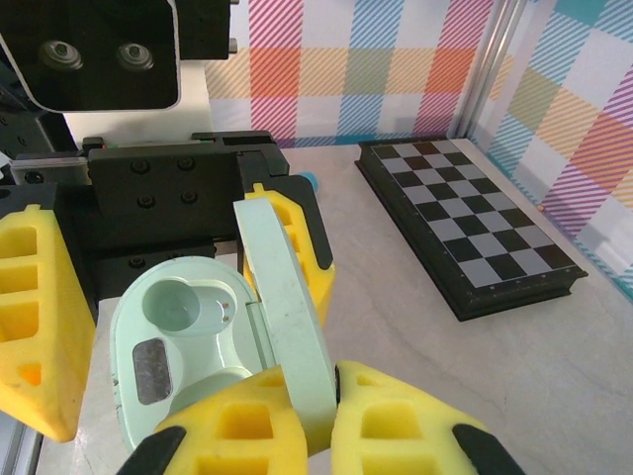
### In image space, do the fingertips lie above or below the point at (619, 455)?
above

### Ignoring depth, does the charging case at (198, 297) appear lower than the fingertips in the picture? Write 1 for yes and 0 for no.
0

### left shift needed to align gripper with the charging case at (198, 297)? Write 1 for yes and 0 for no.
1

